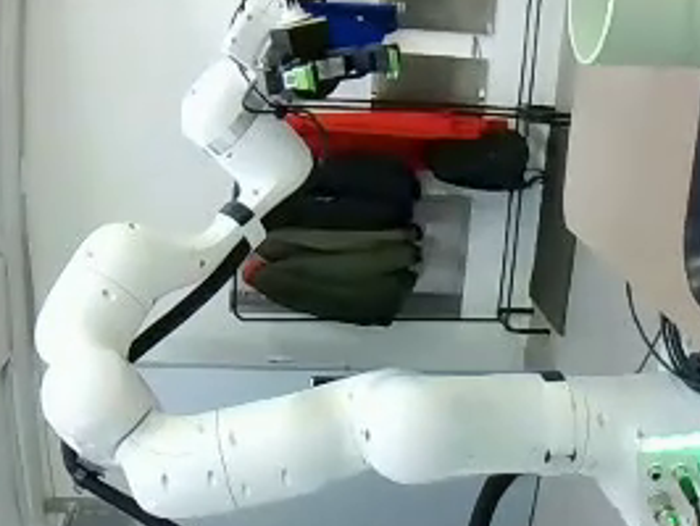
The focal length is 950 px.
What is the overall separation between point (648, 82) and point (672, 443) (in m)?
0.373

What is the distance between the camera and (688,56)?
502 mm

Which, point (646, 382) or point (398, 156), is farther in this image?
point (398, 156)

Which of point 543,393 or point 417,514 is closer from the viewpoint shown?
point 543,393

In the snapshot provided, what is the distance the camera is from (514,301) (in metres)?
4.602

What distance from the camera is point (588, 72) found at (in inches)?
41.44

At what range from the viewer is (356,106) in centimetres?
432.2

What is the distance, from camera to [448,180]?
421.1 centimetres

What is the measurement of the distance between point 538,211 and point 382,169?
0.805 meters

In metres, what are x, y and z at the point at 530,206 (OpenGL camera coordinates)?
(0.856, 0.281, -4.510)

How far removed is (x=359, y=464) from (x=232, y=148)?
418mm

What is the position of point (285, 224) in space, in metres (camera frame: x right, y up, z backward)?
(-0.291, 0.175, -4.287)

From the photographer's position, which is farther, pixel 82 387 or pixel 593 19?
pixel 82 387

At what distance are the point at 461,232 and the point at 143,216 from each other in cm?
152.3

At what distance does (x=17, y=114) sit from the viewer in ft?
13.736

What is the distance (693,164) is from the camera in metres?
0.750

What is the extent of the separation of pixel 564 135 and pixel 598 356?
1.149m

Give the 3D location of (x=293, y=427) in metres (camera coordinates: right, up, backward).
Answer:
(-0.059, -0.167, -0.966)

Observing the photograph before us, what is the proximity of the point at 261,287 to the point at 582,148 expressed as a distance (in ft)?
11.182

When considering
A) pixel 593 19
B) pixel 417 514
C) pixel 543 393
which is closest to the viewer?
pixel 593 19

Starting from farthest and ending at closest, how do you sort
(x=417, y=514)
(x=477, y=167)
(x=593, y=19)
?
(x=417, y=514)
(x=477, y=167)
(x=593, y=19)

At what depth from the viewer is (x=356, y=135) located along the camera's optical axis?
4.208m

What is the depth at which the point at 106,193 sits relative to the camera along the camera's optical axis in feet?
14.592
